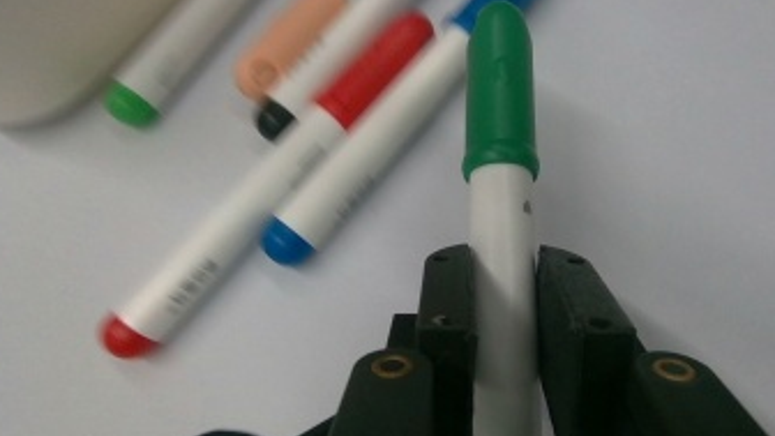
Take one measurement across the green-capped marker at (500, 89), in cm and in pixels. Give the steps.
Actual span ≈ 1.6 cm
Edge pixels: (467, 89), (531, 89)
Span in pixels = 531 - 467 = 64 px
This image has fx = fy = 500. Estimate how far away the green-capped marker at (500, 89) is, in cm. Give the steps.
Depth = focal length · actual span / span in pixels = 500 · 1.6 / 64 = 12.5 cm
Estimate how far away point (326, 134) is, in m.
0.153
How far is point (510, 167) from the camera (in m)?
0.106
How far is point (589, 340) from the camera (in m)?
0.070
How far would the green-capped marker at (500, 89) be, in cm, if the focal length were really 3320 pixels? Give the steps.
Depth = focal length · actual span / span in pixels = 3320 · 1.6 / 64 = 83.0 cm
